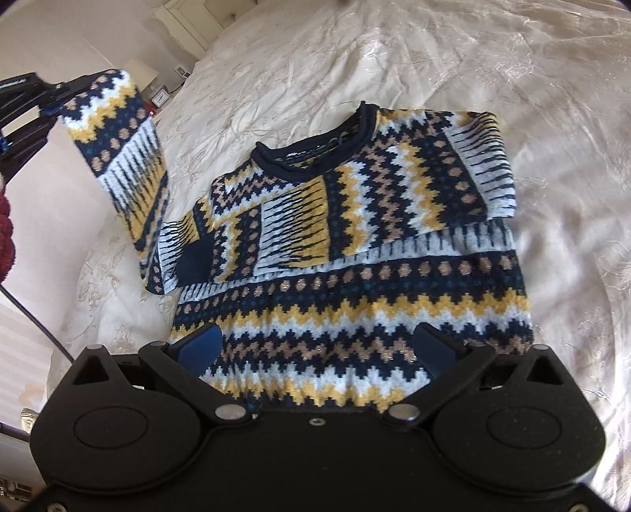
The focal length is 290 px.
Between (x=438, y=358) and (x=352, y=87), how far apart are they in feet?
1.40

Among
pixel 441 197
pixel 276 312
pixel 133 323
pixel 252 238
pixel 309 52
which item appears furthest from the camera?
pixel 309 52

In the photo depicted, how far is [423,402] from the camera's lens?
0.06 metres

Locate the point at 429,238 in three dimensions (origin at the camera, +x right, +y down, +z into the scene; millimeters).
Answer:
(94, -18, 237)

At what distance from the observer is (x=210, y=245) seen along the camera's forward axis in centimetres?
38.3

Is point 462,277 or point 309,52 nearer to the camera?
point 462,277

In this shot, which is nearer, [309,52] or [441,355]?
[441,355]

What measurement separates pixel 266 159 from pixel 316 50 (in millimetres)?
394

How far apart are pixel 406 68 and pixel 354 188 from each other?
0.803ft

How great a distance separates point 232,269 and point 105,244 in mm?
491

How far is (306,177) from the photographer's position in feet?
1.17

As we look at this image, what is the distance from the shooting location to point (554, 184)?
0.19 meters

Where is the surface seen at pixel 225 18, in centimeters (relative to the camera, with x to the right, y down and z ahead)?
(-51.7, -134.1, 115.3)

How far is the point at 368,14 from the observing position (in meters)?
0.58

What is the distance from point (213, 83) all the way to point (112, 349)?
85.2 cm

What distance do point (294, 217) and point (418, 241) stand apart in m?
0.14

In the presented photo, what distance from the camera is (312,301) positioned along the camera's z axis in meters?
0.27

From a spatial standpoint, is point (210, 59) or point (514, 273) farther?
point (210, 59)

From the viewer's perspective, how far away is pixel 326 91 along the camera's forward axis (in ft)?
1.43

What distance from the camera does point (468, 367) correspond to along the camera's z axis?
71 mm

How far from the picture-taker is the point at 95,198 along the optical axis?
1248mm

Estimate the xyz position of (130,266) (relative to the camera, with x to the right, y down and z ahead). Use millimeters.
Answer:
(-358, 12, 476)

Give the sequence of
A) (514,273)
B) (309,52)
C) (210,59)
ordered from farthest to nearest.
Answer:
1. (210,59)
2. (309,52)
3. (514,273)
